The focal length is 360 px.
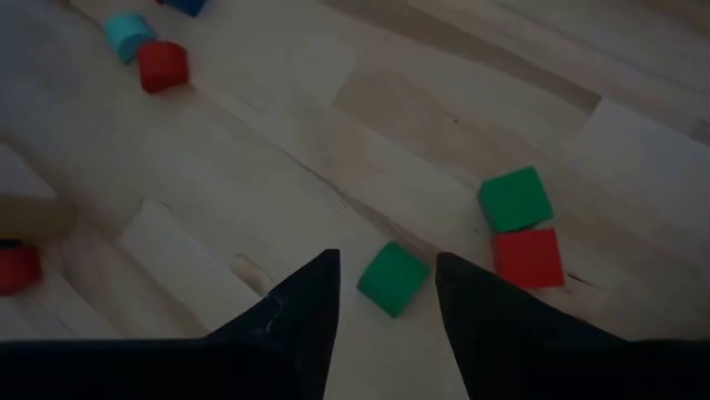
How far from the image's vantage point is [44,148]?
12.56 inches

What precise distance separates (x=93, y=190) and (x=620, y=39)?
40.4 cm

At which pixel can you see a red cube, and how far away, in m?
(527, 258), 0.190 m

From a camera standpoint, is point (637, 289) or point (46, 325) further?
point (46, 325)

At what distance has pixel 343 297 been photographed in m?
0.24

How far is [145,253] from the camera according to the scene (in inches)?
10.93

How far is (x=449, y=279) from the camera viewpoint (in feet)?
0.30

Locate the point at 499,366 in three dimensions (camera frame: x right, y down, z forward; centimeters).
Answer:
(2.7, 3.1, 6.9)

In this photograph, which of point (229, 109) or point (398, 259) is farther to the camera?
point (229, 109)

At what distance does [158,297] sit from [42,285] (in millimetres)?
112

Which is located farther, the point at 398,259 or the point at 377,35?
the point at 377,35

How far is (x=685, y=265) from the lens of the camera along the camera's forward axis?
0.20 meters

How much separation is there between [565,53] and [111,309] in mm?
372

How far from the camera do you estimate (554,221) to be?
21.8cm

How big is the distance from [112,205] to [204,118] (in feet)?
0.34

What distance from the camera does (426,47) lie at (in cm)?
25.5

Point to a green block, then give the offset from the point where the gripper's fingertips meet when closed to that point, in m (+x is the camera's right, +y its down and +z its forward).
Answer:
(394, 279), offset (0.011, 0.028, 0.106)

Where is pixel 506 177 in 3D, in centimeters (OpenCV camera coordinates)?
(8.2, -1.4, 20.0)

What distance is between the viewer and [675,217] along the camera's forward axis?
0.20m
